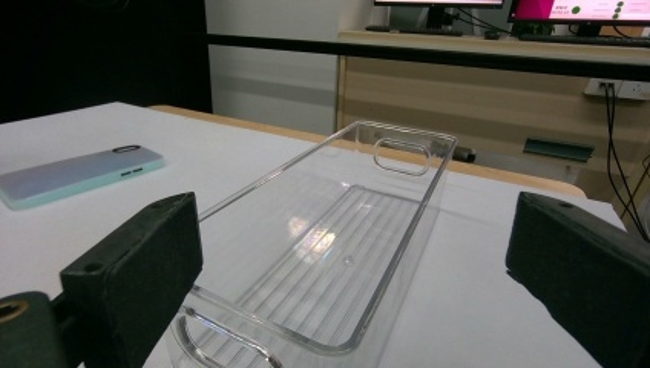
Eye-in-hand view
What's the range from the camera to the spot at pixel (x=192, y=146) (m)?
0.458 metres
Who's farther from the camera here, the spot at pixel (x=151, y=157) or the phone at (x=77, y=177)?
The spot at pixel (x=151, y=157)
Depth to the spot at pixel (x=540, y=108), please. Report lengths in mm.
1212 millimetres
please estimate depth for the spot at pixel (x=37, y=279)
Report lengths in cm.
21.9 centimetres
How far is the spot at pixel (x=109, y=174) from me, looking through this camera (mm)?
350 millimetres
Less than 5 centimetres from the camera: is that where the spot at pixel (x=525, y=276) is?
No
